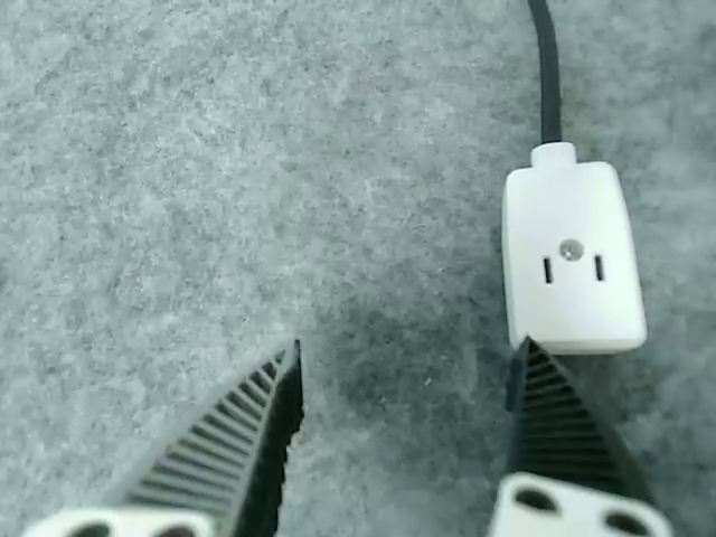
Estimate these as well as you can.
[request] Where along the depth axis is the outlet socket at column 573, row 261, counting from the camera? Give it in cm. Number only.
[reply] 12
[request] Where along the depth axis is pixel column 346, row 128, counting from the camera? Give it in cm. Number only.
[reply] 16
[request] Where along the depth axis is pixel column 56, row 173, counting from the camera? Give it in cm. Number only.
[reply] 18
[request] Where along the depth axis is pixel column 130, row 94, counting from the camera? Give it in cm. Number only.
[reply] 18
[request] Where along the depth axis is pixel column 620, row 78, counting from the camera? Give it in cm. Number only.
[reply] 15
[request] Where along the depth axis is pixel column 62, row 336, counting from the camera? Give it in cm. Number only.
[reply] 16
